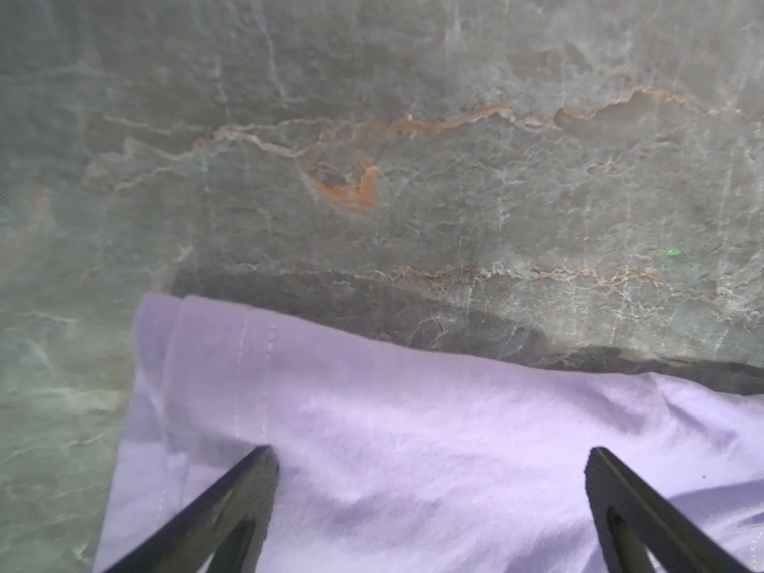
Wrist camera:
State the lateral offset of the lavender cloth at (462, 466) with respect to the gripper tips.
right by 14 millimetres
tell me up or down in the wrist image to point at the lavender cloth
down
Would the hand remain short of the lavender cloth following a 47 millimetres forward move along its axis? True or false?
false
